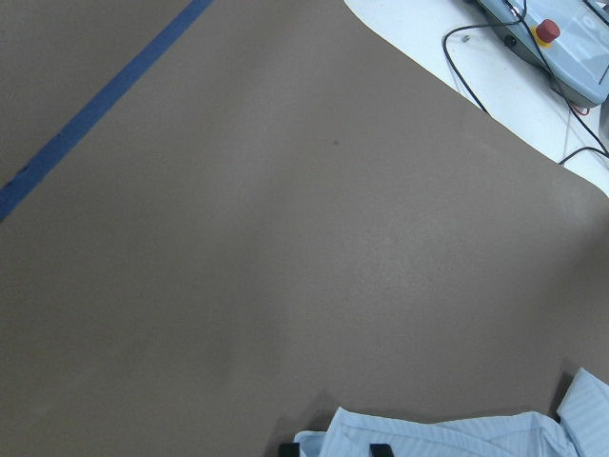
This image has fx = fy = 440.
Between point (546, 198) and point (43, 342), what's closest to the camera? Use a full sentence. Of point (546, 198) and point (43, 342), the shallower in depth is point (43, 342).
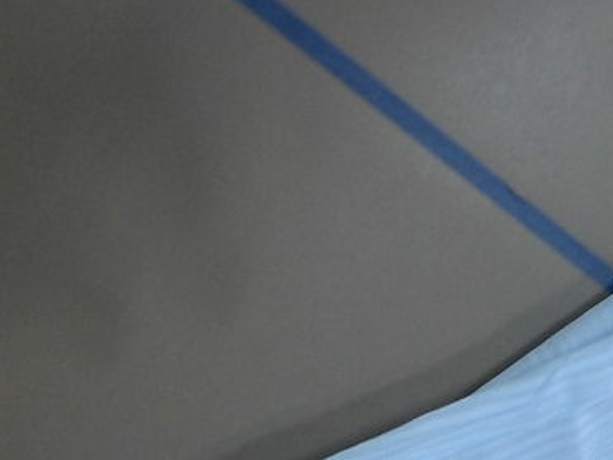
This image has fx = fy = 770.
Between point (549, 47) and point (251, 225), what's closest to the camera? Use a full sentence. Of point (549, 47) and point (251, 225), the shallower in depth is point (251, 225).
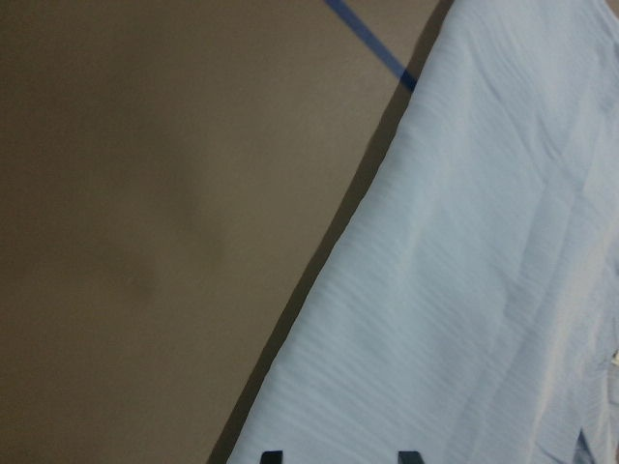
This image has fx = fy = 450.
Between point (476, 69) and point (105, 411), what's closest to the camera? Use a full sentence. Of point (476, 69) and point (105, 411), the shallower in depth is point (105, 411).
